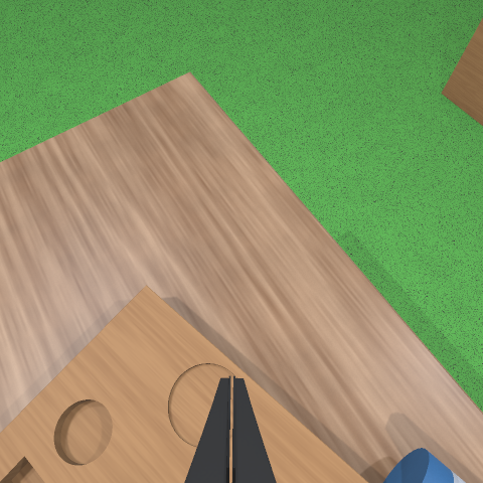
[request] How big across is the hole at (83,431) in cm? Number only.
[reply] 3.8
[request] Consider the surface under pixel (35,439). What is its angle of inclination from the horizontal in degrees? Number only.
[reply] 0
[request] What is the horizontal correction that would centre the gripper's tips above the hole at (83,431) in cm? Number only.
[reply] 10.4
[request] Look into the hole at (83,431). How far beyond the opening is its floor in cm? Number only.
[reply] 0.9
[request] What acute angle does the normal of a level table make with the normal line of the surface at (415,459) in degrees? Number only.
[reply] 90
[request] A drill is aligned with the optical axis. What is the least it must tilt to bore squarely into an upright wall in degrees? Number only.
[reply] 64
